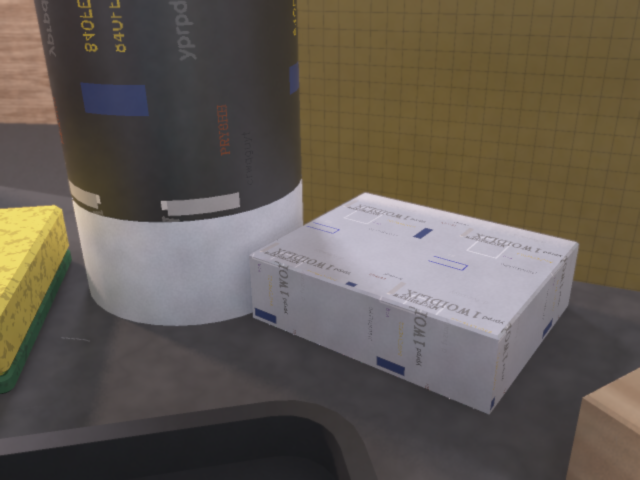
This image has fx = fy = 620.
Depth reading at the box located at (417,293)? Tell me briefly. Its depth is about 0.186 meters.
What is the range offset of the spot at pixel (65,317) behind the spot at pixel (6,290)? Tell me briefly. 0.034 meters, approximately.
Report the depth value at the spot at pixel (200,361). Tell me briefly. Looks like 0.201 meters.
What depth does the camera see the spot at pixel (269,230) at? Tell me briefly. Depth: 0.222 meters.
